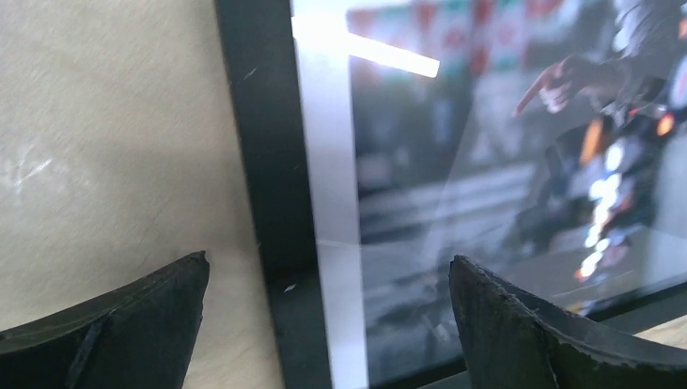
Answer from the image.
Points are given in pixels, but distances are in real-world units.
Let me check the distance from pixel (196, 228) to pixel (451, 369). 15.1 centimeters
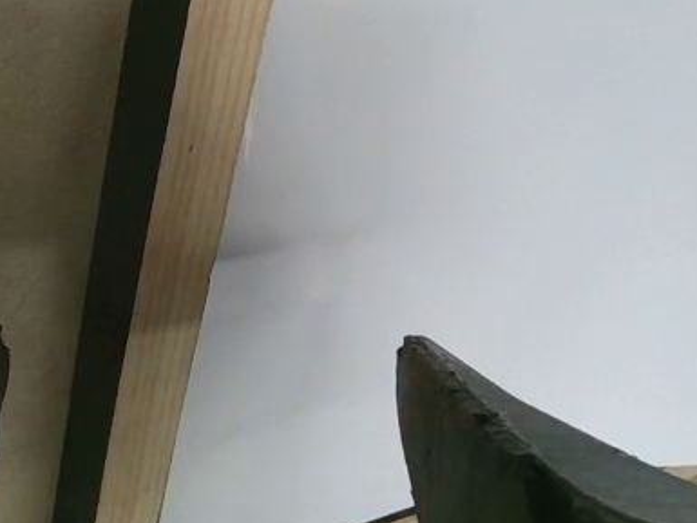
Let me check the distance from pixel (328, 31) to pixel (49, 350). 8.5 centimeters
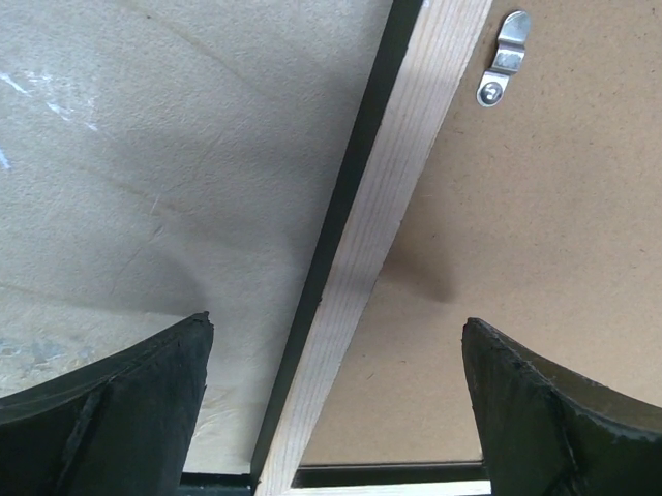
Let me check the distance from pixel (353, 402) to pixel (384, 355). 3.1 centimeters
